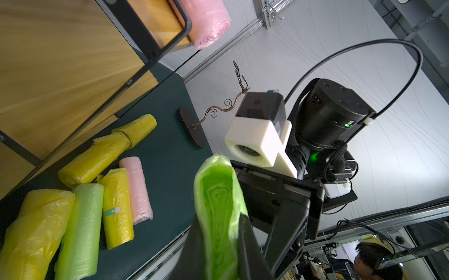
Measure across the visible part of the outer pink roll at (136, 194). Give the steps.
Real span ~ 14.6 cm
Opposite edges: (128, 157), (143, 220)
Apparent span = sqrt((143 - 128)**2 + (220 - 157)**2) = 65 px
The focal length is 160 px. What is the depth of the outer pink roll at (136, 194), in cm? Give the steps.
Depth = focal length * real span / apparent span = 160 * 14.6 / 65 = 35.9 cm
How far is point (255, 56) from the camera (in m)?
0.869
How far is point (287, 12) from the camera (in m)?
0.807
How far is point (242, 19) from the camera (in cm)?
81.2
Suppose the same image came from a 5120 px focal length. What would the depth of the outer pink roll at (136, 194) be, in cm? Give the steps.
Depth = focal length * real span / apparent span = 5120 * 14.6 / 65 = 1150.0 cm
